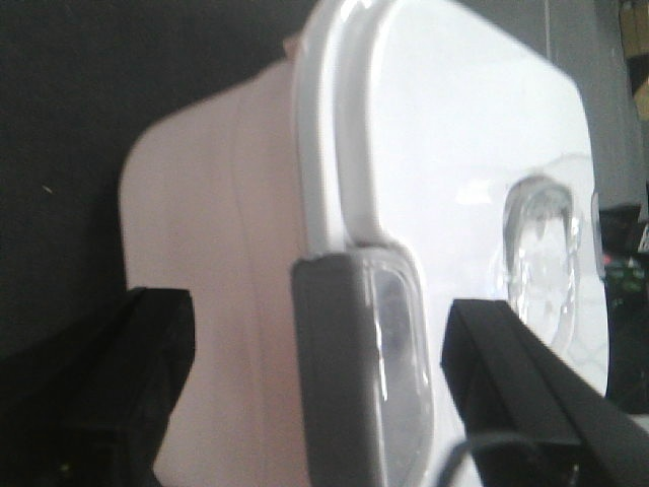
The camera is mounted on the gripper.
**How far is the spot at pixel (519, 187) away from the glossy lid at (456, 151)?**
52mm

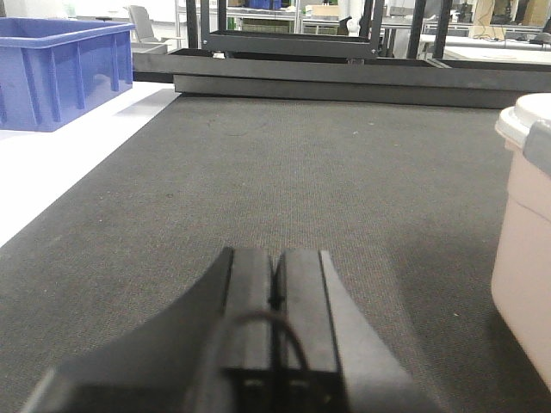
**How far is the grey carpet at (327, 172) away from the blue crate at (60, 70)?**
514mm

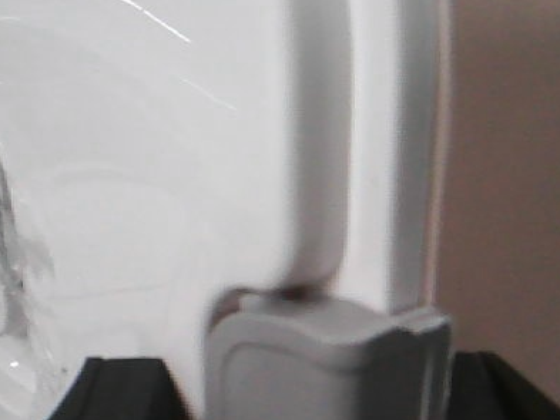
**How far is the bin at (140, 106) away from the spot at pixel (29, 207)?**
55mm

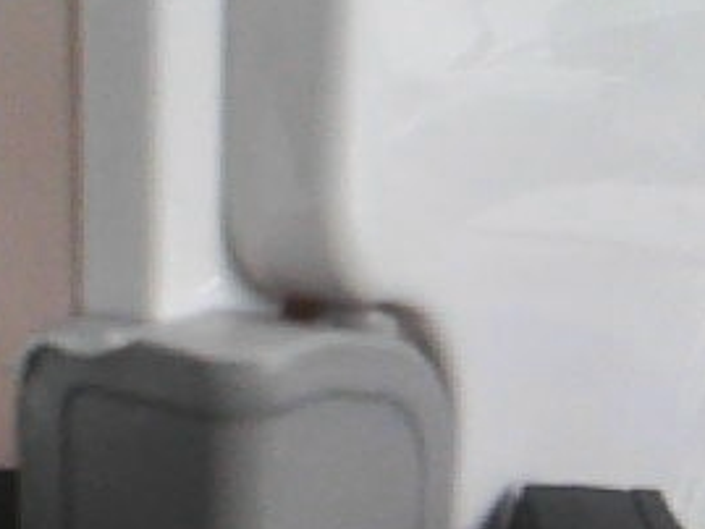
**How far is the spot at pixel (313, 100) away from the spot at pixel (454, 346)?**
27mm

